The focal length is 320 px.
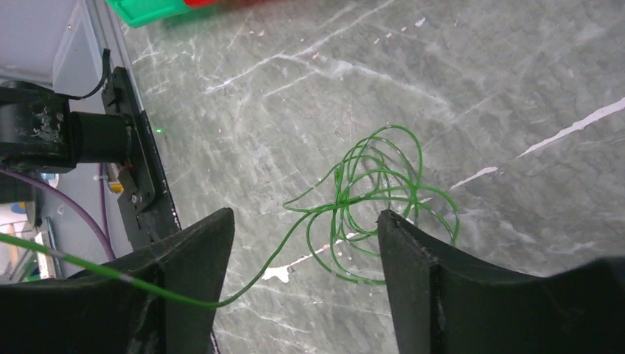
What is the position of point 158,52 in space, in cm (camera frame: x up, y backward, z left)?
(15.0, -38.9, 19.6)

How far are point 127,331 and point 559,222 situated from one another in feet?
0.628

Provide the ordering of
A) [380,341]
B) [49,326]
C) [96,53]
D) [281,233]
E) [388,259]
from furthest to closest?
[96,53], [281,233], [380,341], [388,259], [49,326]

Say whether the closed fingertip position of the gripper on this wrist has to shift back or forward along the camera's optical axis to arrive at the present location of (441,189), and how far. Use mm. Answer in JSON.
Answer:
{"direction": "forward", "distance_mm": 49}

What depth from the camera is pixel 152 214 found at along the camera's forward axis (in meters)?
0.405

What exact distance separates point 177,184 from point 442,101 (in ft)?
1.003

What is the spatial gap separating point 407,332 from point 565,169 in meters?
0.128

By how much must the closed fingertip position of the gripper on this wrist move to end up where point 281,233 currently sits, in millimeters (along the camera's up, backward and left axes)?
(-32, -129, 26)

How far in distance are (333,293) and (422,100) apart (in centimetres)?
15.6

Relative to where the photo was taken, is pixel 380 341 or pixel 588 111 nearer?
pixel 588 111

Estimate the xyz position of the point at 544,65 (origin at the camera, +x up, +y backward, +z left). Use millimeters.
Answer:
(57, -165, -118)

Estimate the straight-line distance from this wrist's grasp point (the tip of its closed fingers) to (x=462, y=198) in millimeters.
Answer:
101

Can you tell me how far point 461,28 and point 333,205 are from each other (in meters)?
0.144

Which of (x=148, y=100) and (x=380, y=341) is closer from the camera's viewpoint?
(x=380, y=341)

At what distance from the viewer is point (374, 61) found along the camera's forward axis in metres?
0.221

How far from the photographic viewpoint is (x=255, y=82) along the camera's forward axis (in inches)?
11.44

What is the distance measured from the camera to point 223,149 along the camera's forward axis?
32.1 cm

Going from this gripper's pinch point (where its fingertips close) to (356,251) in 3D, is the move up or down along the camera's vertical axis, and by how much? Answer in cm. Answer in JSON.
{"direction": "down", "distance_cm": 3.7}

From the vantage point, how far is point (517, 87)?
173 millimetres

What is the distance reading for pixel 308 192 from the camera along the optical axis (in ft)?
0.851

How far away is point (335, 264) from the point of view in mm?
246

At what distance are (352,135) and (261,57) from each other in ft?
0.390

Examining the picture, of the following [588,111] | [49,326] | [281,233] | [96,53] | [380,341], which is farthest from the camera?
[96,53]

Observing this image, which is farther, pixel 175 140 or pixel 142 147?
pixel 142 147

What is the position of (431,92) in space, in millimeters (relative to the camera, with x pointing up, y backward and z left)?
(52, -200, -71)

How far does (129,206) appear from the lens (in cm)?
43.3

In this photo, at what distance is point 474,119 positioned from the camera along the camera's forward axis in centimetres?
18.6
